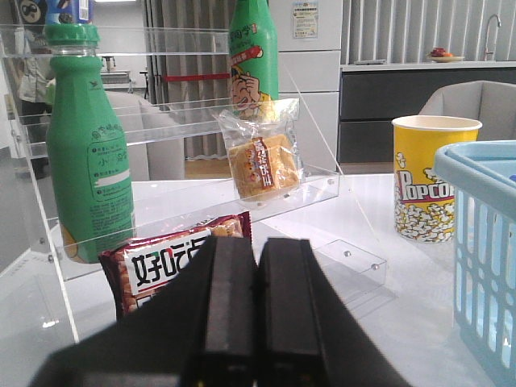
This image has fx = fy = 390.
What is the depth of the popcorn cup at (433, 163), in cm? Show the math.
Real size ~ 19.7 cm
Edge pixels: (429, 241), (437, 116)
Size in pixels = sqrt((437 - 429)**2 + (241 - 116)**2) = 125 px
Distance = focal length * real size / size in pixels = 390 * 19.7 / 125 = 61.5 cm
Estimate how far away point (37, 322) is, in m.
0.443
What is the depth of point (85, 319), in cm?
44.5
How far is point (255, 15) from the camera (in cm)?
49.1
